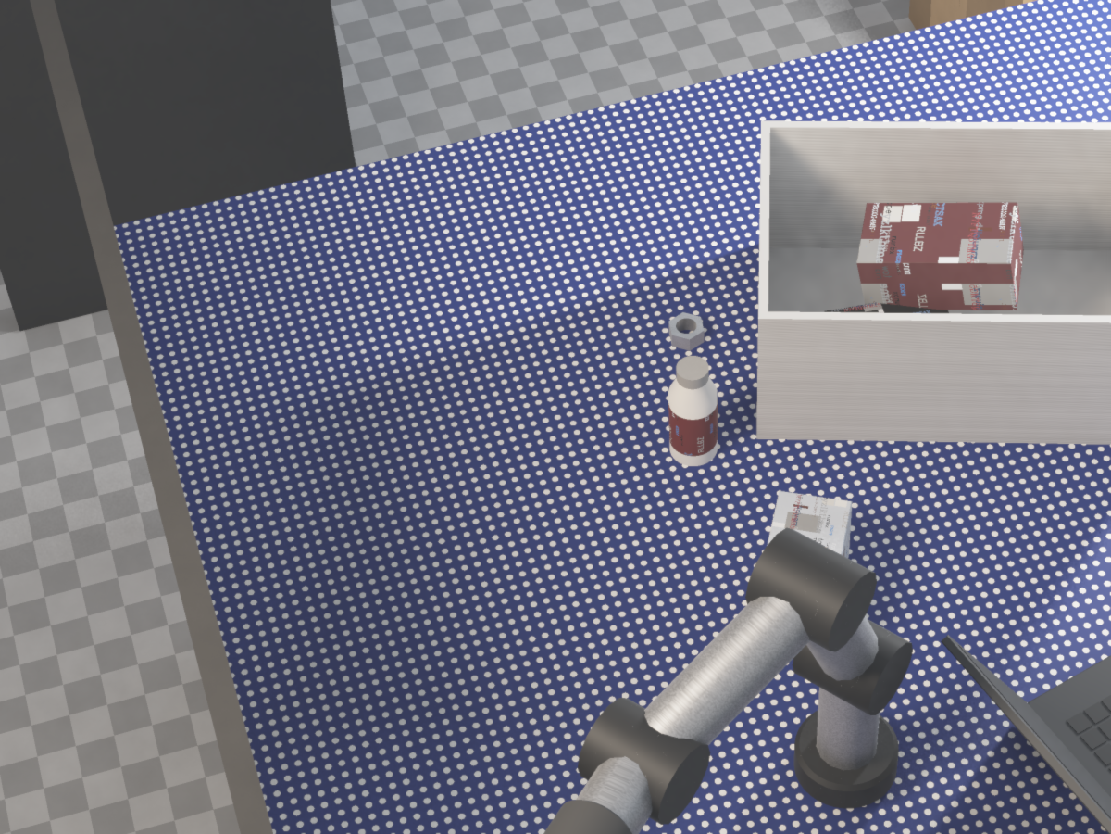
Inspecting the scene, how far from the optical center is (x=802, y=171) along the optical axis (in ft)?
8.143

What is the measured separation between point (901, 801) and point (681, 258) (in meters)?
0.669

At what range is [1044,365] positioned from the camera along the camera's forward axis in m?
2.302

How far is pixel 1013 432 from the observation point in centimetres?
237.6

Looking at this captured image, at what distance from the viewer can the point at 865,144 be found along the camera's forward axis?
2.448m

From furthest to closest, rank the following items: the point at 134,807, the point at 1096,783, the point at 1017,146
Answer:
the point at 134,807, the point at 1017,146, the point at 1096,783

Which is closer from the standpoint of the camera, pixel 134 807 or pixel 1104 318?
pixel 1104 318

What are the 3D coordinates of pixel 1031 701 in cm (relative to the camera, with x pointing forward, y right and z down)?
(218.6, 41.4, 24.6)

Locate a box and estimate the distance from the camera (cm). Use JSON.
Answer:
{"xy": [942, 255], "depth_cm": 235.4}

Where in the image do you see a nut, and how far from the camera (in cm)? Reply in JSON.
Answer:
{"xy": [686, 324], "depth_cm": 249.7}

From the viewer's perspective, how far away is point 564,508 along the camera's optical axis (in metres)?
2.365

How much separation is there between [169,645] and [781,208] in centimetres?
114.1

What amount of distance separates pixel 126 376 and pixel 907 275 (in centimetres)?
82.7

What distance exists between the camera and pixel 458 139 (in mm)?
3833

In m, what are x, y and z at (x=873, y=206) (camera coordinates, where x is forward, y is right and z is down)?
(2.410, 0.304, -0.202)

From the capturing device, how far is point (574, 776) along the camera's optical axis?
85.58 inches

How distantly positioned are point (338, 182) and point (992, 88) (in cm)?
70.8

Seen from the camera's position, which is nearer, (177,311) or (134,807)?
(177,311)

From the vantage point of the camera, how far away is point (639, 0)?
4020 mm
